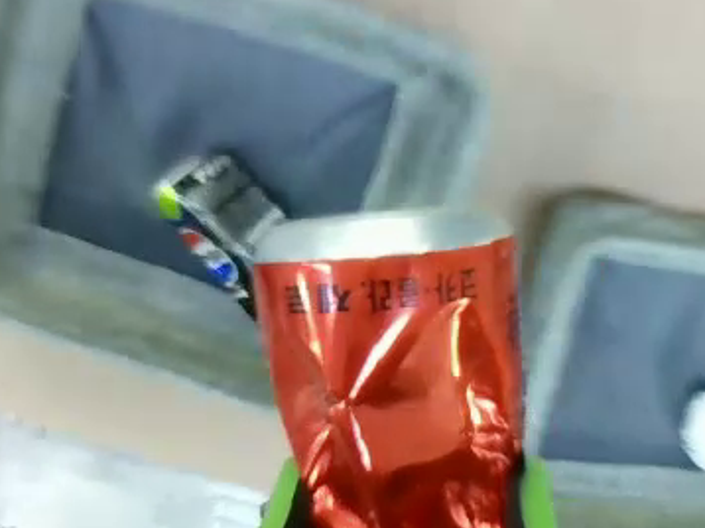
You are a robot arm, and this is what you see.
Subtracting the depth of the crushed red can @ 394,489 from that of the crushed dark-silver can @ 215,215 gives twenty-nine centimetres.
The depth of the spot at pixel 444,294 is thirteen centimetres.
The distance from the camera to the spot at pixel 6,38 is thirty-nine centimetres.
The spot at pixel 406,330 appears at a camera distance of thirteen centimetres.
